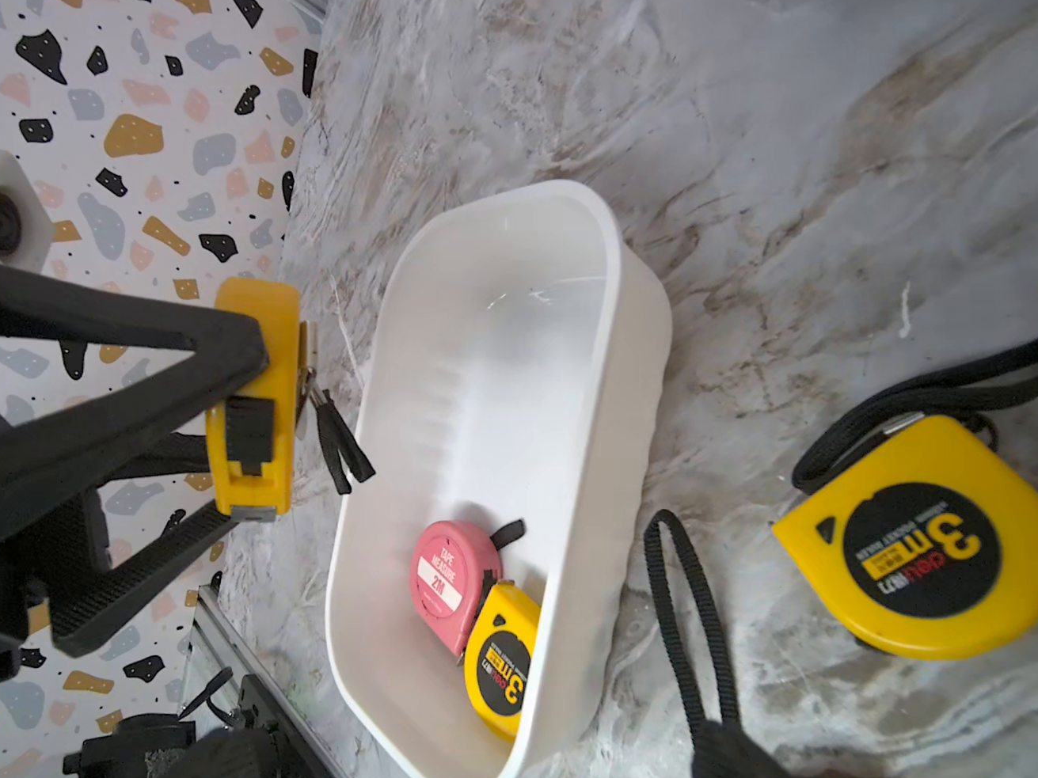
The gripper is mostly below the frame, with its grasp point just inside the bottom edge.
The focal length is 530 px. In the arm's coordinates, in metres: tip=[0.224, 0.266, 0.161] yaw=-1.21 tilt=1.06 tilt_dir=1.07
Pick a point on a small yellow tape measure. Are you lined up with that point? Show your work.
Small yellow tape measure: at (500, 666)
Spot straight below the gripper: (793, 680)
Gap right in the image ≈ -0.116 m
Gap up in the image ≈ -0.003 m
Image right, in the arm's axes = (cos(yaw), sin(yaw)) = (cos(-1.21), sin(-1.21)) = (0.353, -0.936)
Image up, in the arm's axes = (-sin(yaw), cos(yaw)) = (0.936, 0.353)
Move = gap right * image right + gap up * image up = -0.116 * (0.353, -0.936) + (-0.003) * (0.936, 0.353) = (-0.044, 0.108) m
Goal = tip + move = (0.224, 0.266) + (-0.044, 0.108) = (0.180, 0.374) m
Distance to move = sqrt((-0.044)^2 + 0.108^2) = 0.117 m
Lined up (within 0.02 m)? 0.117 >= 0.02, so no
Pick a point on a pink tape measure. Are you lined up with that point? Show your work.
Pink tape measure: at (450, 576)
Spot straight below the gripper: (793, 680)
Gap right in the image ≈ -0.157 m
Gap up in the image ≈ 0.036 m
Image right, in the arm's axes = (cos(yaw), sin(yaw)) = (cos(-1.21), sin(-1.21)) = (0.353, -0.936)
Image up, in the arm's axes = (-sin(yaw), cos(yaw)) = (0.936, 0.353)
Move = gap right * image right + gap up * image up = -0.157 * (0.353, -0.936) + 0.036 * (0.936, 0.353) = (-0.022, 0.160) m
Goal = tip + move = (0.224, 0.266) + (-0.022, 0.160) = (0.202, 0.426) m
Distance to move = sqrt((-0.022)^2 + 0.160^2) = 0.162 m
Lined up (within 0.02 m)? 0.162 >= 0.02, so no
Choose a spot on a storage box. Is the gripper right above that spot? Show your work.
Storage box: at (492, 370)
Spot straight below the gripper: (793, 680)
Gap right in the image ≈ -0.145 m
Gap up in the image ≈ 0.151 m
Image right, in the arm's axes = (cos(yaw), sin(yaw)) = (cos(-1.21), sin(-1.21)) = (0.353, -0.936)
Image up, in the arm's axes = (-sin(yaw), cos(yaw)) = (0.936, 0.353)
Move = gap right * image right + gap up * image up = -0.145 * (0.353, -0.936) + 0.151 * (0.936, 0.353) = (0.090, 0.189) m
Goal = tip + move = (0.224, 0.266) + (0.090, 0.189) = (0.314, 0.455) m
Distance to move = sqrt(0.090^2 + 0.189^2) = 0.209 m
Lined up (within 0.02 m)? 0.209 >= 0.02, so no
